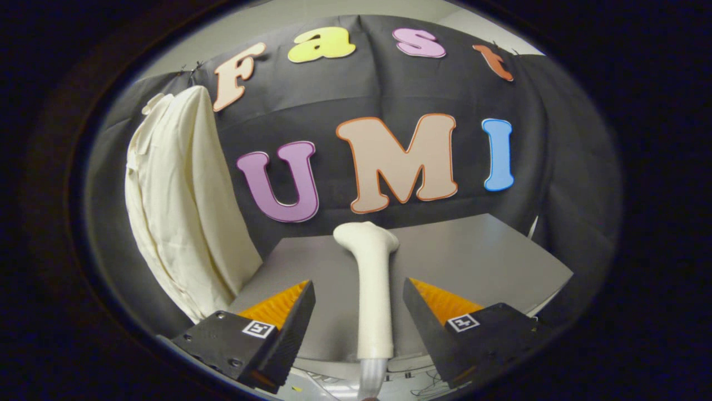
How far does the black cloth wall located at (344,106) sit from the spot at (446,175)?
approx 378 mm
distance from the spot at (278,326) to the spot at (494,125)?
722 mm or so.
How far off is the black cloth wall located at (344,106) from whoever took this picture?
Roughly 428 mm from the viewpoint.
